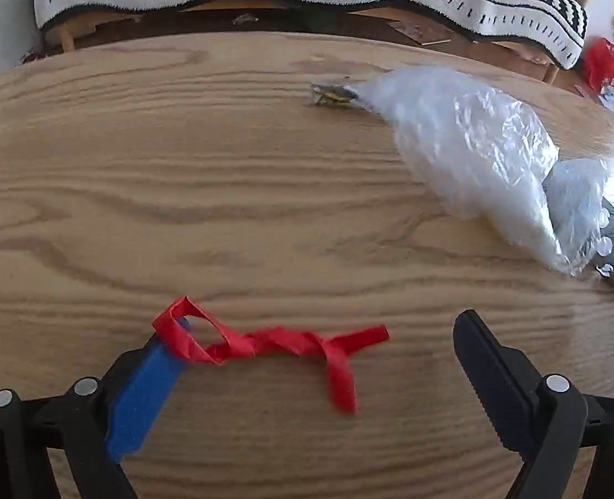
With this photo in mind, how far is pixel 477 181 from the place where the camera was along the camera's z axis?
0.447 feet

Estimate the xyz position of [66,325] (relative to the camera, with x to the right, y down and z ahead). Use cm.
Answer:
(-10.2, 3.4, 11.5)

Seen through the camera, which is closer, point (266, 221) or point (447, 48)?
point (266, 221)

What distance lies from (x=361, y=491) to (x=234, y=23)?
1379 millimetres

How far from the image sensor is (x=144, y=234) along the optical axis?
14.0 cm

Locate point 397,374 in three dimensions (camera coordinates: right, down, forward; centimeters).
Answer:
(3.4, 4.8, 12.0)

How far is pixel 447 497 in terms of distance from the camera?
3.72 inches

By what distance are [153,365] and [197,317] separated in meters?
0.039

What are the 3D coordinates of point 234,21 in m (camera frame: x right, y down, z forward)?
(-0.291, -0.868, 1.068)

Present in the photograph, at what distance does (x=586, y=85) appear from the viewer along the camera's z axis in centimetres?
133.8

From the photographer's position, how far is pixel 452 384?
0.390ft

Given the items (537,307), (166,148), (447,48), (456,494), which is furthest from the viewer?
(447,48)

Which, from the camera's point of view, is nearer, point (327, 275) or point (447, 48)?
point (327, 275)

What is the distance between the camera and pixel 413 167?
0.154m

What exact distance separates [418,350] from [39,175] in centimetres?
21.9

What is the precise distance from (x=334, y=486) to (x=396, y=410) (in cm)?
3.7

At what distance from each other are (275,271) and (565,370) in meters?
0.148

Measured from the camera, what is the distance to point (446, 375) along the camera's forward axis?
12.1 centimetres

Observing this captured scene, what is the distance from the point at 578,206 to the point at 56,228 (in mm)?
264

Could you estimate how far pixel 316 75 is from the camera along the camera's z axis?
21.0 cm

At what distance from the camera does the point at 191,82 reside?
197 mm

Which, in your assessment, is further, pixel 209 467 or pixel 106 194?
pixel 106 194

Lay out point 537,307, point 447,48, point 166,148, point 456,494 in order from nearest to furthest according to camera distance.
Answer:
point 456,494 < point 537,307 < point 166,148 < point 447,48
